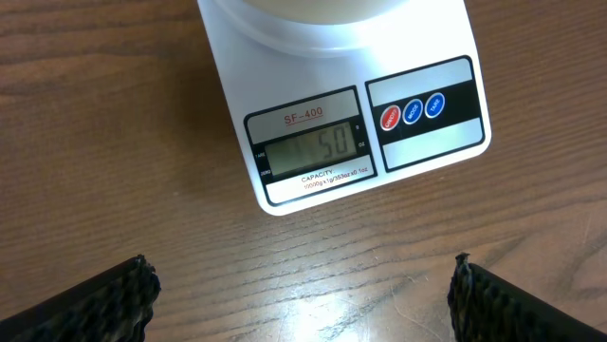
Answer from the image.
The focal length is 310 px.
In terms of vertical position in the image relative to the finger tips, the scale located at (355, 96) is further up.
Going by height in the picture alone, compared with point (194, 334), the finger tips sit higher.
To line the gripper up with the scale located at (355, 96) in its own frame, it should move 2.9 cm right and 3.3 cm up.
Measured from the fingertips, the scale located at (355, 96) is 11.6 cm away.
